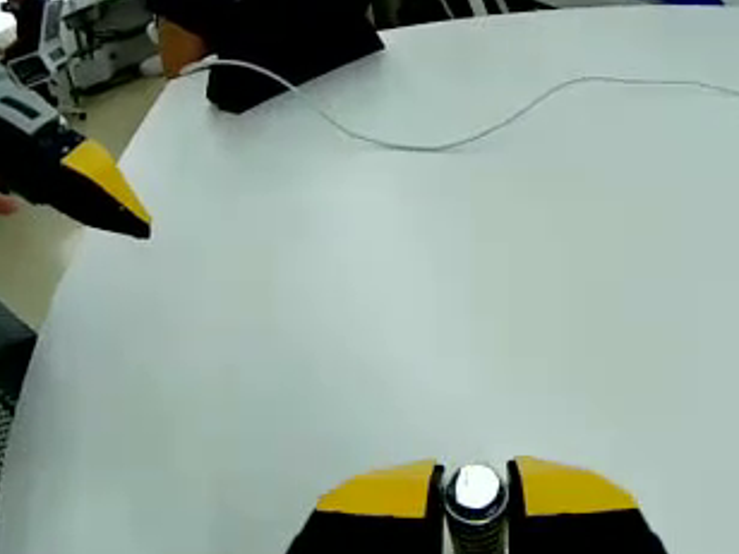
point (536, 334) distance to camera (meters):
0.208
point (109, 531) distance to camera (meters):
0.166
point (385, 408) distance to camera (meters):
0.195
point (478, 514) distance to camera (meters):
0.100
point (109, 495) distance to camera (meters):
0.179
